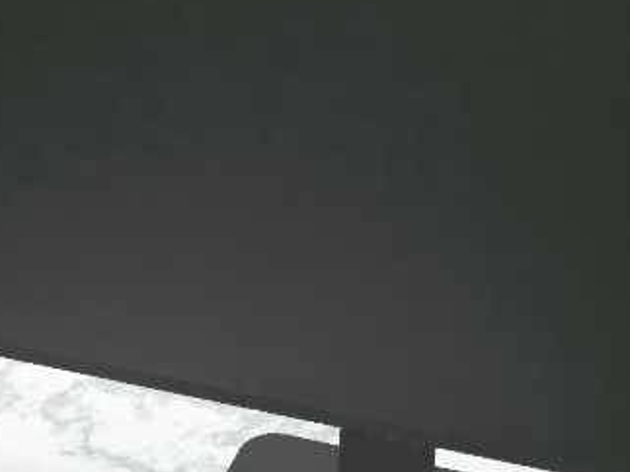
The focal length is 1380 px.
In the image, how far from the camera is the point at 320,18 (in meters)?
0.710

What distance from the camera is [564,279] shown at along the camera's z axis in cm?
73.7

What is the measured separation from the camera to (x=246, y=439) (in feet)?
3.146

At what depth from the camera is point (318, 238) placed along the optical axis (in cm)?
76.9

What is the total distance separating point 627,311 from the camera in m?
0.735

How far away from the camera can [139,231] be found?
0.801m

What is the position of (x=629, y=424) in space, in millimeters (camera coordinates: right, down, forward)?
(171, 103, 766)

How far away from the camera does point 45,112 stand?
78.3cm

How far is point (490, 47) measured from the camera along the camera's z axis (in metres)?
0.691

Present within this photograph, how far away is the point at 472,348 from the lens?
0.772 m
